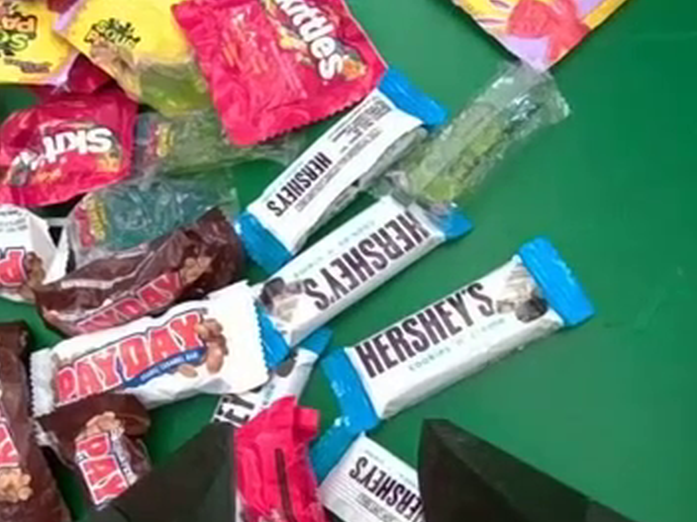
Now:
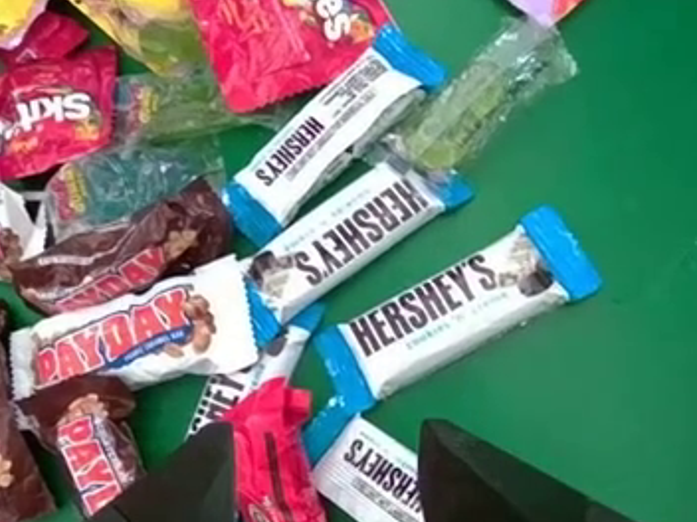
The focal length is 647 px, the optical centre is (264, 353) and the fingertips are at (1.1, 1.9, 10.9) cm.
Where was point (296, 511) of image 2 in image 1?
out of view
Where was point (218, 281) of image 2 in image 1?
[231, 305]
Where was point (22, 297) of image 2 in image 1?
[44, 319]
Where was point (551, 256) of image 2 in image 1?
[546, 284]
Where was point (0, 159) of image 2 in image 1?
[25, 188]
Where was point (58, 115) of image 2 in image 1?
[81, 148]
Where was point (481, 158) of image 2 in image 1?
[479, 193]
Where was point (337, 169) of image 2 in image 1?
[344, 201]
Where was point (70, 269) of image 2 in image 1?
[90, 293]
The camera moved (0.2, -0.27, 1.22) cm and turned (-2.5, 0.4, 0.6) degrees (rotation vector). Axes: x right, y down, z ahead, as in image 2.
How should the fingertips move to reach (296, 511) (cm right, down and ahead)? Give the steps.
Match in image 1: out of view, so can't triangulate
Depth by eye ≈ 20.6 cm
Right of the camera = (x - centre x) * depth / focal length = (296 - 264) * 20.6 / 647 = 1.0 cm
Down from the camera = (y - centre y) * depth / focal length = (511 - 353) * 20.6 / 647 = 5.0 cm
Offset = (right, down, depth) - fingertips = (1.0, 5.0, 20.6) - (1.1, 1.9, 10.9) = (-0.1, 3.1, 9.7) cm
Would the fingertips close on that exact spot? no
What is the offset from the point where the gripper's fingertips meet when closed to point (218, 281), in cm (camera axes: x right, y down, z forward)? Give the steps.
Match in image 1: (231, 305)
Lens distortion: small
Corrected for the turn = (231, 305) rotated by (2.5, -0.4, -0.6) degrees = (226, 277)
Parallax in x = 226 - 218 = 8 px, too small to triangulate
Depth by eye ≈ 23.7 cm
Right of the camera = (x - centre x) * depth / focal length = (218 - 264) * 23.7 / 647 = -1.7 cm
Down from the camera = (y - centre y) * depth / focal length = (281 - 353) * 23.7 / 647 = -2.6 cm
Offset = (right, down, depth) - fingertips = (-1.7, -2.6, 23.7) - (1.1, 1.9, 10.9) = (-2.8, -4.5, 12.8) cm
Would the fingertips close on that exact spot? no
